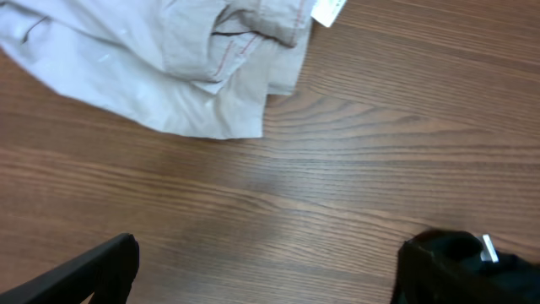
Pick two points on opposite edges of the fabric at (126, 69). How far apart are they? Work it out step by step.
True size ≈ 22.5 cm
Edge pixels: (26, 69), (299, 69)
Size in pixels = 299 − 26 = 273 px
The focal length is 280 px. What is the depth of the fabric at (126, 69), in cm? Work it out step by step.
Depth = focal length × true size ÷ size in pixels = 280 × 22.5 ÷ 273 = 23.1 cm
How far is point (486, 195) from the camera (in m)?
0.324
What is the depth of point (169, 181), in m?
0.298
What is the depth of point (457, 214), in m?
0.320
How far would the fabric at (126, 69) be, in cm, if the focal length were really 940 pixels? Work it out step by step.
Depth = focal length × true size ÷ size in pixels = 940 × 22.5 ÷ 273 = 77.5 cm
